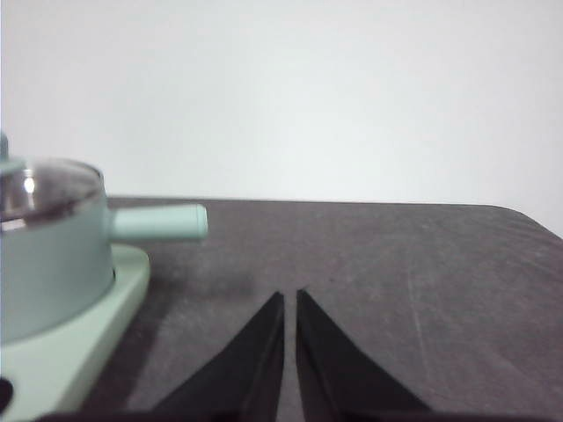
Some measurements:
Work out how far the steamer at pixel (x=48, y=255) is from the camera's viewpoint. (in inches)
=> 10.9 inches.
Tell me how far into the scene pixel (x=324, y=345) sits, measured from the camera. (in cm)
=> 8.8 centimeters.
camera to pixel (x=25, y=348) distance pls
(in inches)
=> 10.7 inches.
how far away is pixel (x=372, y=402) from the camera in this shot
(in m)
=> 0.068 meters.
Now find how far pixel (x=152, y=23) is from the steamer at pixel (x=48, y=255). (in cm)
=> 49.2 centimeters.
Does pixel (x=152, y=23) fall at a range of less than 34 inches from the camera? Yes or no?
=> Yes.
